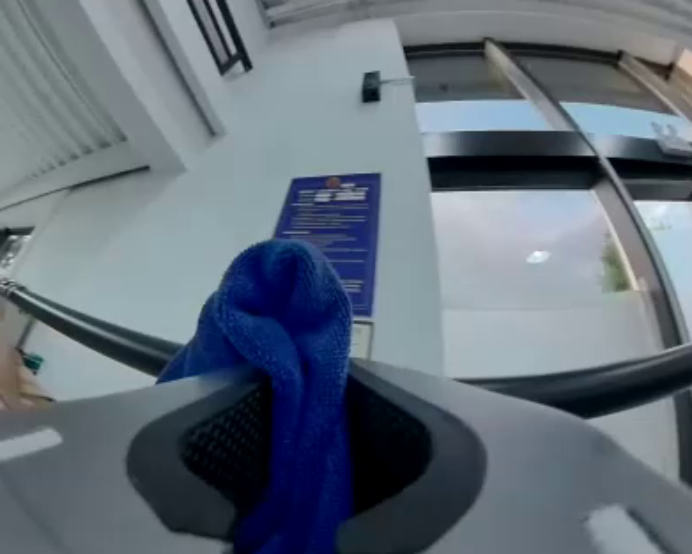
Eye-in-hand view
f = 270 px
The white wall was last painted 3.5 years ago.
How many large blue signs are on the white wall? There is one large blue sign on the wall.
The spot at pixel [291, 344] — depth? It's about 8.8 cm away.
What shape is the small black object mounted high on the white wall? Rectangular, like a small box
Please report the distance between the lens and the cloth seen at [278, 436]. Maybe 8.5 cm.
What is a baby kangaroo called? A joey
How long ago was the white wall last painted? 3.5 years ago
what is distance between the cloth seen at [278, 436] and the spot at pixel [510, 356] Straight line: 88.4 cm.
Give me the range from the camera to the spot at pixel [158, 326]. 64.8 cm or so.
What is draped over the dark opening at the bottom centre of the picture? It is a blue cloth.
